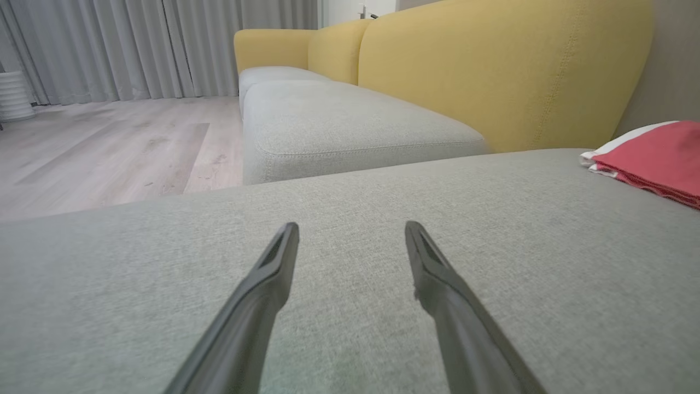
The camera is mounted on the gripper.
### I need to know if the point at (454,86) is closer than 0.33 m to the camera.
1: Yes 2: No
2

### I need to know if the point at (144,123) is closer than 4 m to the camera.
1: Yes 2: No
1

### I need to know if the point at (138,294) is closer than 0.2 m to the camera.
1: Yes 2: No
1

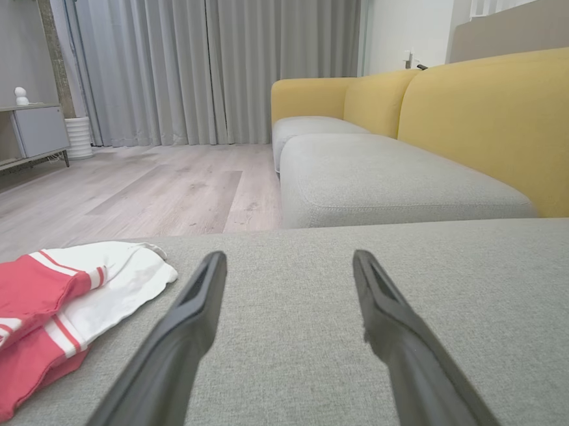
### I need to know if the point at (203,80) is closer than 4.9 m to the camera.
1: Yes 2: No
1

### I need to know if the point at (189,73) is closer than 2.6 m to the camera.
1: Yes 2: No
2

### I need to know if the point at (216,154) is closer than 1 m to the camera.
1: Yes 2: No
2

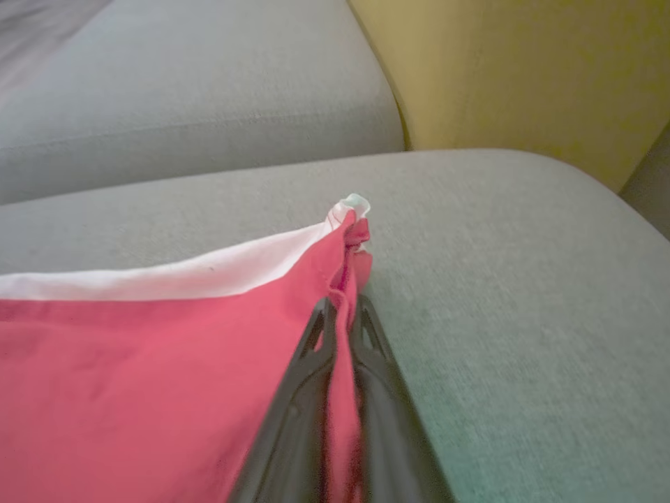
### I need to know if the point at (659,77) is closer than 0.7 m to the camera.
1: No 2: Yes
2

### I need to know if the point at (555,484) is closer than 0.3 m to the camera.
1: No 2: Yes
2

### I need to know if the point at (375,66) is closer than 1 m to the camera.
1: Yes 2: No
1

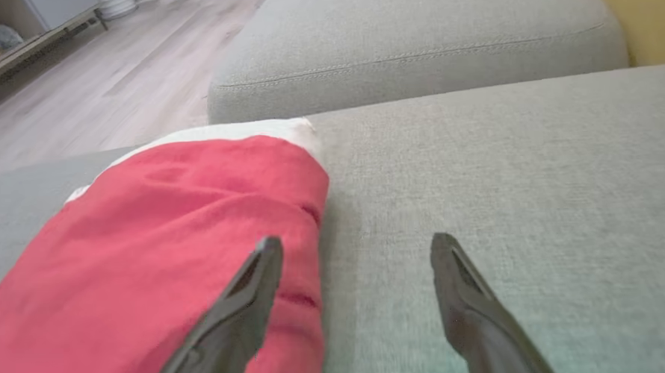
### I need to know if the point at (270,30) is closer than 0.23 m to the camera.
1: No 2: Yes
1

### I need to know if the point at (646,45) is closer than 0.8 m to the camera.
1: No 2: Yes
2

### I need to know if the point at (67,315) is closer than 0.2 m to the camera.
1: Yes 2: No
1

